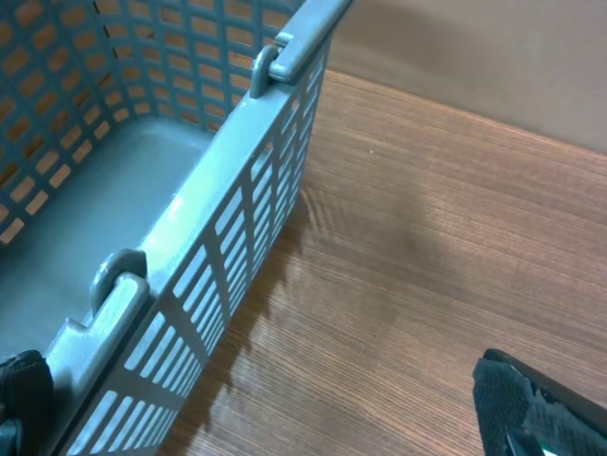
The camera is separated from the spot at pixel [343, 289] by 41.0 centimeters.
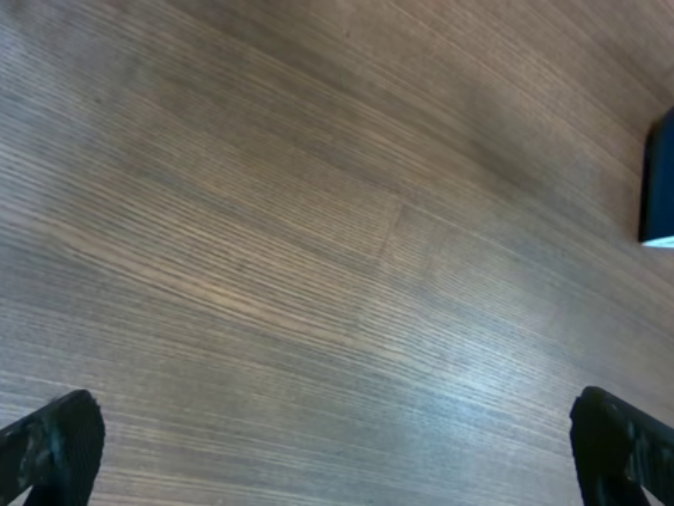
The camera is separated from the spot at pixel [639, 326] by 37.5 centimeters.
